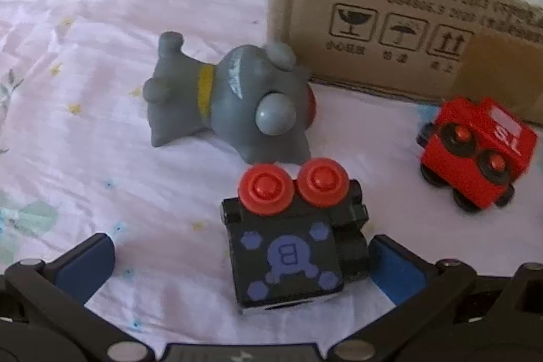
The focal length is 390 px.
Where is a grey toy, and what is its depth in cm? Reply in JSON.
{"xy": [255, 99], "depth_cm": 14.7}
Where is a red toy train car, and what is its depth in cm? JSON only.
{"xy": [477, 148], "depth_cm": 14.6}
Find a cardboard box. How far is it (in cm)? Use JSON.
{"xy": [428, 36], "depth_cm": 15.6}
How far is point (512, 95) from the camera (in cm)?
16.8
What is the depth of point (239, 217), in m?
0.133
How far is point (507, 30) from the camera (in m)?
0.139
